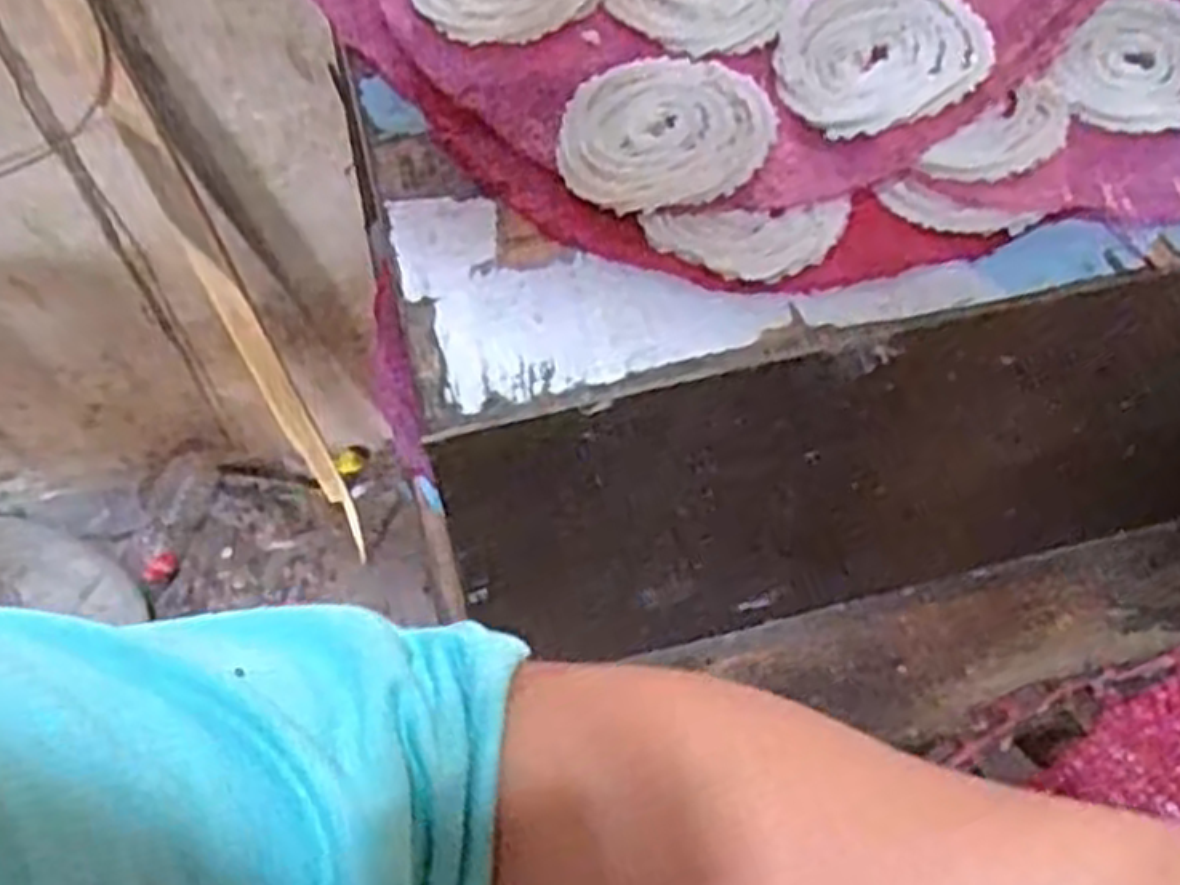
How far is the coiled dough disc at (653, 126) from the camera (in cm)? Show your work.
Opposite edges: (557, 136), (777, 136)
Physical size ≈ 8.8 cm
Apparent size = 777 − 557 = 220 px
Focal length ≈ 1170 px
Distance from the camera = focal length × physical size ÷ apparent size = 1170 × 8.8 ÷ 220 = 46.8 cm
